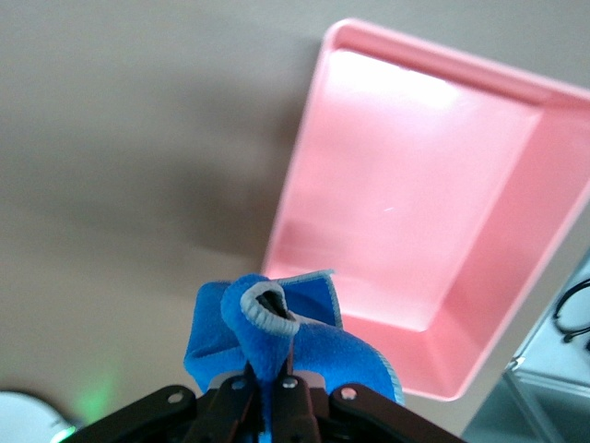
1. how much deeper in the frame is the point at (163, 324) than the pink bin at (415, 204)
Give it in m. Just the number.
0.086
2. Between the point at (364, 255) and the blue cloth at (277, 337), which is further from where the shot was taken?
point at (364, 255)
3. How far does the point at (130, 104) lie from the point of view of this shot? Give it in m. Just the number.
0.371
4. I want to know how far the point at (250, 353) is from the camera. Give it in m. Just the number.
0.124
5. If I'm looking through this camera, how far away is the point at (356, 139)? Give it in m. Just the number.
0.372
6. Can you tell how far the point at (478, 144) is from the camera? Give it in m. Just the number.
0.369
